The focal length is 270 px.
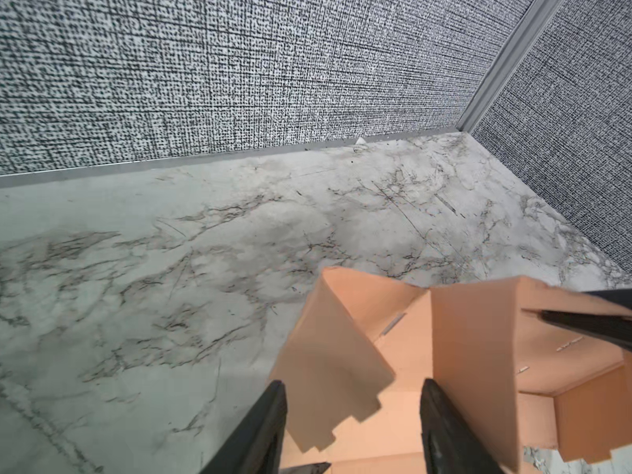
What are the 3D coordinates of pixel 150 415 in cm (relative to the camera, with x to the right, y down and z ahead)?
(-9.4, 9.7, 16.6)

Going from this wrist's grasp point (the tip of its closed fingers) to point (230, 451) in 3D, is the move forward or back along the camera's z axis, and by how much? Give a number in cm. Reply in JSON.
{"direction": "back", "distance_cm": 2.7}

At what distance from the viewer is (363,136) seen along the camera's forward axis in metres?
0.472

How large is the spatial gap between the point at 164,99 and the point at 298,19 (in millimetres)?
161

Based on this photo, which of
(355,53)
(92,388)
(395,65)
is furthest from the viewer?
(395,65)

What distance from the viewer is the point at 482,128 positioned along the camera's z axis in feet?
2.033

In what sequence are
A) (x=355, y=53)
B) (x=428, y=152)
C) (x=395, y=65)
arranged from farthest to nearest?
(x=428, y=152), (x=395, y=65), (x=355, y=53)

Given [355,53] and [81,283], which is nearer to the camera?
[81,283]

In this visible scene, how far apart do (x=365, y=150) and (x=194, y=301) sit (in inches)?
12.25

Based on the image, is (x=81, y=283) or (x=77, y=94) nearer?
(x=81, y=283)

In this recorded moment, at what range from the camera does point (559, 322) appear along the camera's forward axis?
0.103m

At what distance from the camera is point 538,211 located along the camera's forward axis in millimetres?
456

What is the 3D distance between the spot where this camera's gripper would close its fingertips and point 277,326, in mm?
129

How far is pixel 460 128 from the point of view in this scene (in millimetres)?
639

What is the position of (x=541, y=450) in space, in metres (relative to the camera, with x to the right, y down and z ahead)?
(0.191, 0.170, 0.196)

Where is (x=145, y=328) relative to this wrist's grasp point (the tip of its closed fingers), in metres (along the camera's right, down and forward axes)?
(-0.125, 0.004, 0.102)

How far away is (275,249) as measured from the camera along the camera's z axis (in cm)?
25.8

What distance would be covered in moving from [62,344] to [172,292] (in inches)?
2.34

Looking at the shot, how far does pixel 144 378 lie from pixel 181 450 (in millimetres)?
46

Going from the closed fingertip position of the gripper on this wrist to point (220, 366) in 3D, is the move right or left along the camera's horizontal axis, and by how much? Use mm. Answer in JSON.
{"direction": "left", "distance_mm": 75}

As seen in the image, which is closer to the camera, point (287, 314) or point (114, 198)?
point (287, 314)

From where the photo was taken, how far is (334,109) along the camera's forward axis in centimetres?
40.2

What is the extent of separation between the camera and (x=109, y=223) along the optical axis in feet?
0.770

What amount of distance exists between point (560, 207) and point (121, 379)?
2.506 ft

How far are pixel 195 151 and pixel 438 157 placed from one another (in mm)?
394

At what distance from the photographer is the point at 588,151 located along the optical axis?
1.532 ft

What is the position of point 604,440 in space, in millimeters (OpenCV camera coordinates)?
(211, 140, 162)
